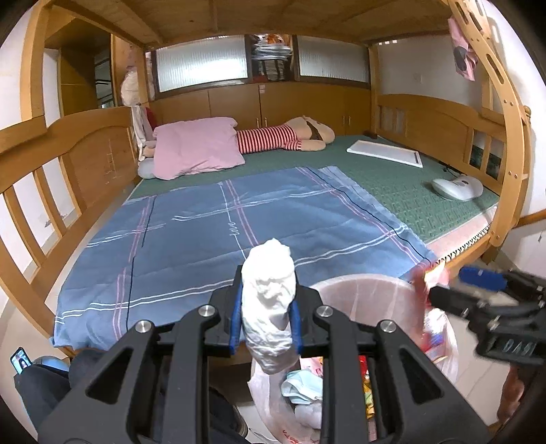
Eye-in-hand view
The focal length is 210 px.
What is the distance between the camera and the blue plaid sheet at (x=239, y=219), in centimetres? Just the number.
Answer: 62.1
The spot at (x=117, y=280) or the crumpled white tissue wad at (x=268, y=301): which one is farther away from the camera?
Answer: spot at (x=117, y=280)
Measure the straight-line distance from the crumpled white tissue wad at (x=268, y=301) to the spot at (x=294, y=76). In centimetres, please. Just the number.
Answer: 183.6
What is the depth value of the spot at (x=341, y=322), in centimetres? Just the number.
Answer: 7.0
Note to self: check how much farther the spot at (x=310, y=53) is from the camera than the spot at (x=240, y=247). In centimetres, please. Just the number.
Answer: 81.2
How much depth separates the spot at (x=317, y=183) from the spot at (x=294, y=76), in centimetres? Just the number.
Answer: 63.0
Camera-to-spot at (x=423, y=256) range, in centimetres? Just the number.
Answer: 41.2
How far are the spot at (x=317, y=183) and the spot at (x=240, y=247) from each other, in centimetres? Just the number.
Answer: 45.3
